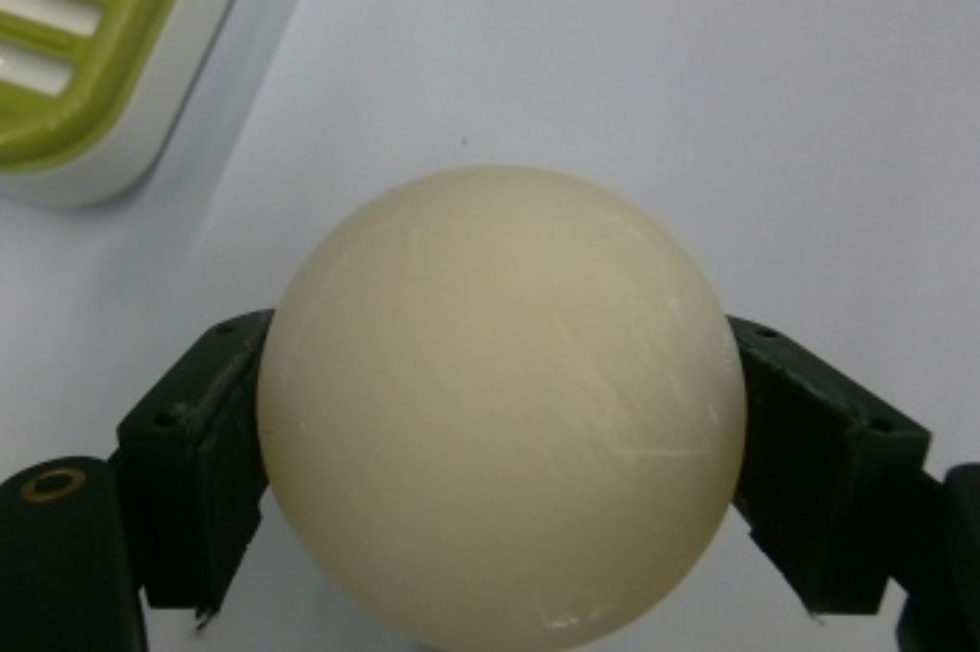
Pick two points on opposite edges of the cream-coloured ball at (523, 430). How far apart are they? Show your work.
True size ≈ 6.2 cm
Endpoints: (329, 236), (676, 583)
Size in pixels = √((676 - 329)² + (583 - 236)²) = 491 px
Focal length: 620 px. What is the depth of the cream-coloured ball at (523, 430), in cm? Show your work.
Distance = focal length · true size / size in pixels = 620 · 6.2 / 491 = 7.8 cm
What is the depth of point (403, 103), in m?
0.161
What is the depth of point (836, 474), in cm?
6.9
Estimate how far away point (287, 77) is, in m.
0.161
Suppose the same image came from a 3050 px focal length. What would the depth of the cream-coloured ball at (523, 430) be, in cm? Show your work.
Distance = focal length · true size / size in pixels = 3050 · 6.2 / 491 = 38.5 cm
